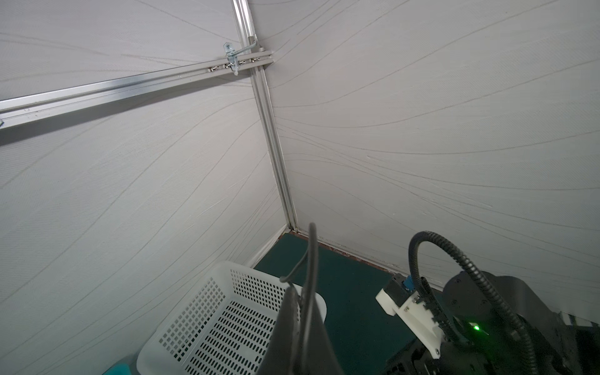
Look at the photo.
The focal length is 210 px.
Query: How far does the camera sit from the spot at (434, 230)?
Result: I'd estimate 52.6 cm.
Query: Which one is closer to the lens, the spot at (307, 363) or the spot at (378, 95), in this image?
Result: The spot at (307, 363) is closest.
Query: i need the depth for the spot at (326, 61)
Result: Around 48.8 cm.
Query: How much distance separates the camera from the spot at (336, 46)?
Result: Maybe 45.8 cm.
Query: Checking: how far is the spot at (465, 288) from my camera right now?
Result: The depth is 22.1 cm.
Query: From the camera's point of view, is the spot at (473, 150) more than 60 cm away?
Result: no
